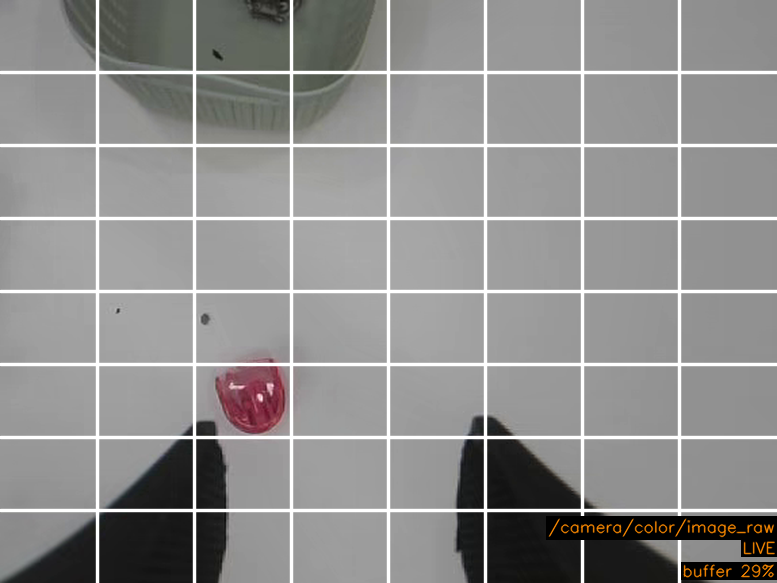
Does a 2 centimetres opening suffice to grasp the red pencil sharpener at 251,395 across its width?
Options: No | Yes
No

